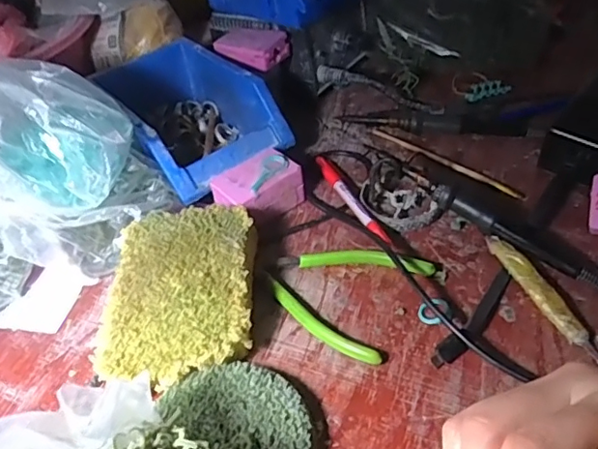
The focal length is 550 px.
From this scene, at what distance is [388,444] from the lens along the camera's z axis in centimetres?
32.0

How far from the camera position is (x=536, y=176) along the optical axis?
1.567 feet

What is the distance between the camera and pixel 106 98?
0.442 metres

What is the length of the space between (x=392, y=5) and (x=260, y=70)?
16.8 cm

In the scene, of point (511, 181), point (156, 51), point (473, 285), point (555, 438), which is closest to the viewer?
point (555, 438)

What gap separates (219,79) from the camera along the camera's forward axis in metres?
0.549

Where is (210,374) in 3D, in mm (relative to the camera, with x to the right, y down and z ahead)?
(-55, 94, 343)

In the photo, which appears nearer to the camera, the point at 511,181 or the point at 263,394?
the point at 263,394

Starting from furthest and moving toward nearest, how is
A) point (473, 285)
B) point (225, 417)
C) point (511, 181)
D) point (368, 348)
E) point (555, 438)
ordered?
point (511, 181)
point (473, 285)
point (368, 348)
point (225, 417)
point (555, 438)

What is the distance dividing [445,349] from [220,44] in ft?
1.254

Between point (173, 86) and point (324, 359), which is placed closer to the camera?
point (324, 359)

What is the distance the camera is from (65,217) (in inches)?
15.93

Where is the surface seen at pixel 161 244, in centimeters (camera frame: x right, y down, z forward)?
(-9.8, 1.4, 39.3)

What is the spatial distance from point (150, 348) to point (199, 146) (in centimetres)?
23.8

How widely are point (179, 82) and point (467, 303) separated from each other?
1.300ft

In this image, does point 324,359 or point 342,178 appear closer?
point 324,359

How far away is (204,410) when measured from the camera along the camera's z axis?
0.321m

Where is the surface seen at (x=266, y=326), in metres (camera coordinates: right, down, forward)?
(-0.023, 0.073, 0.393)

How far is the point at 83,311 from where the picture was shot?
16.58 inches

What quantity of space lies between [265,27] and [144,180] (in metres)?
0.234

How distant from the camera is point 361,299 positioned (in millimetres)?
402

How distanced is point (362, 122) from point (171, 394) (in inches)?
13.27

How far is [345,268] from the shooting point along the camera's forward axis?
1.392 feet
